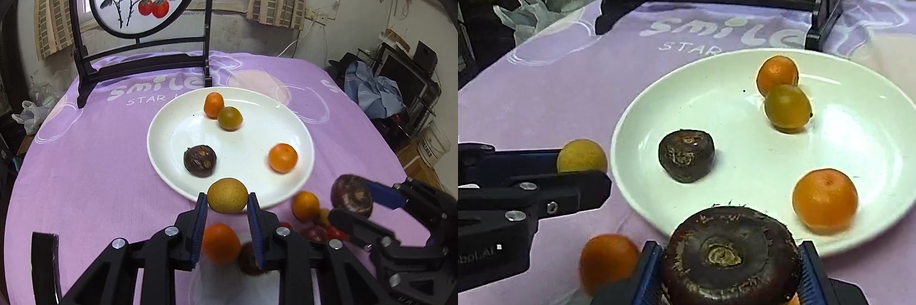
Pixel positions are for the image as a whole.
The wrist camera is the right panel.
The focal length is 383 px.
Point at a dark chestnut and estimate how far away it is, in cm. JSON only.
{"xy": [731, 274], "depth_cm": 10.2}
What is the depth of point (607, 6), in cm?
56.4
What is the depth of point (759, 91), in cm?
35.6
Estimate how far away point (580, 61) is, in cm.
48.2
